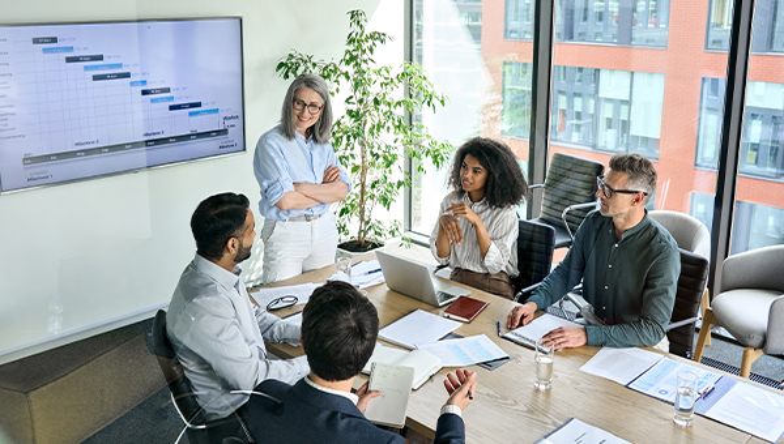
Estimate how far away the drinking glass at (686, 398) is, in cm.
193.0
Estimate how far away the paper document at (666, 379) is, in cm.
217.2
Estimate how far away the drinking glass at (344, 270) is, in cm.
285.5
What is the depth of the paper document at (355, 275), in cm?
312.9
